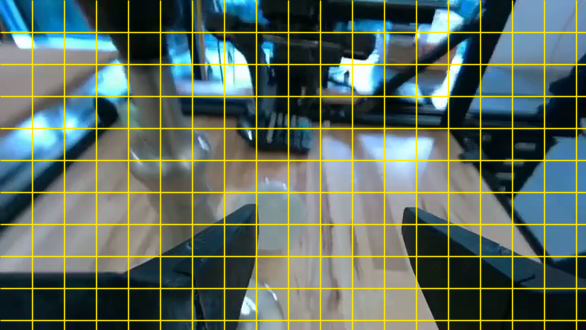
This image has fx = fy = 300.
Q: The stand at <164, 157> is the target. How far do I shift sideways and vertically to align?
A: Left: 2.7 inches, up: 0.6 inches
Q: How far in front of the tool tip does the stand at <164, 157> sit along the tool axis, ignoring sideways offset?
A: 1.2 inches
